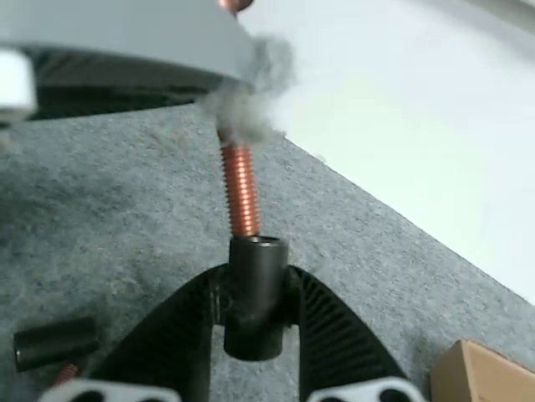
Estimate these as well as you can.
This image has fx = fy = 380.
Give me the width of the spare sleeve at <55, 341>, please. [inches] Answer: 0.8 in
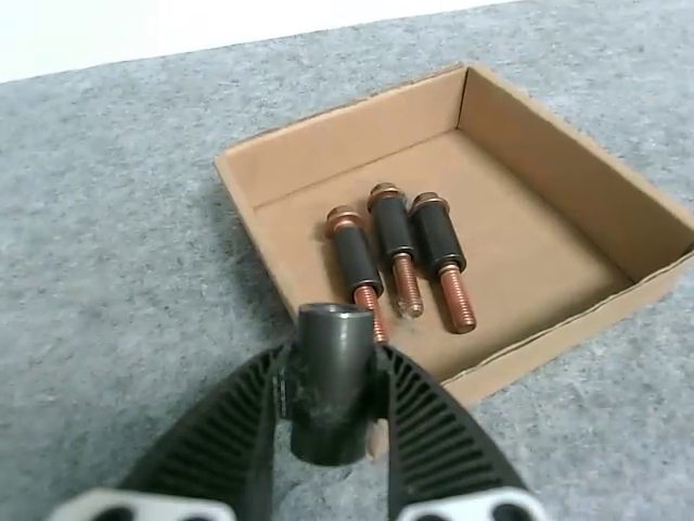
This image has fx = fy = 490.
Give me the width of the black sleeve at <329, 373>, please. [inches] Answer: 0.8 in
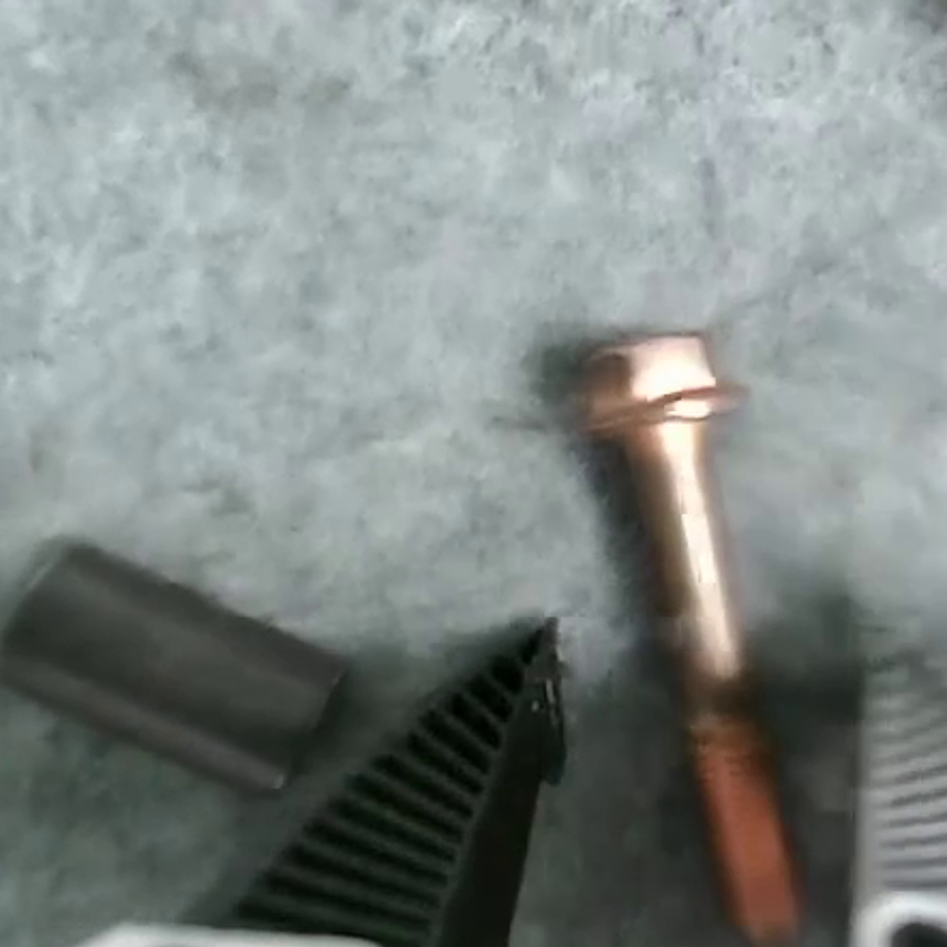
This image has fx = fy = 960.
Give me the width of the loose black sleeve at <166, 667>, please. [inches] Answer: 0.7 in
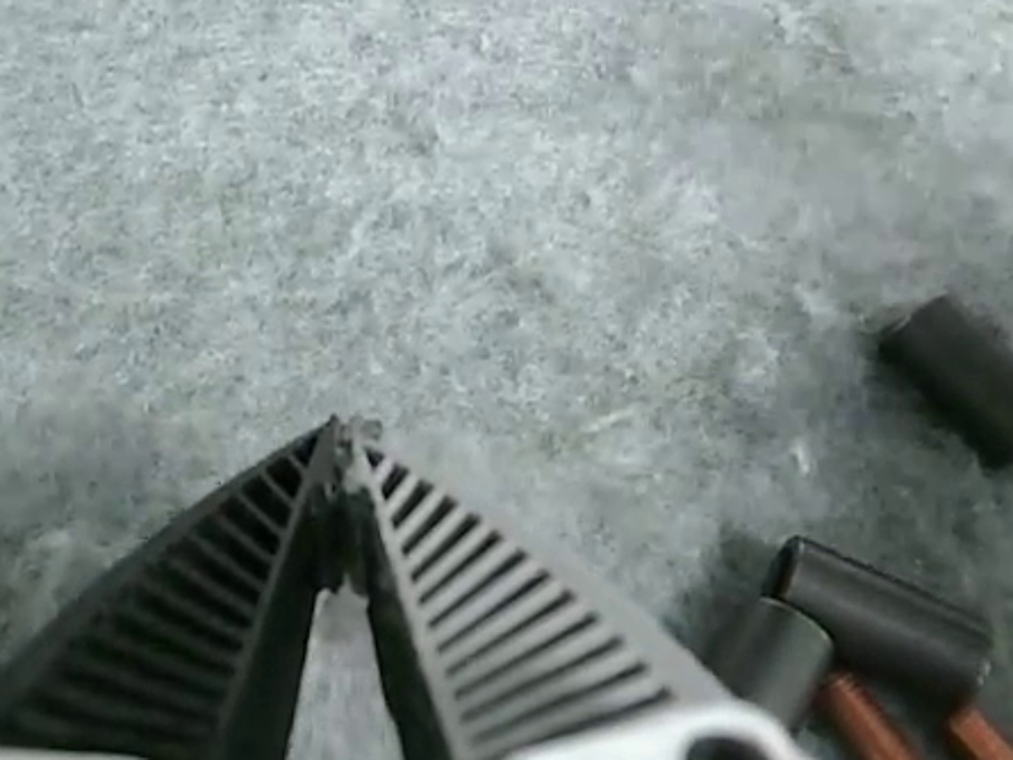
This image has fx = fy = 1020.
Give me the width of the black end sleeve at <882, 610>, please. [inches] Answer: 0.7 in
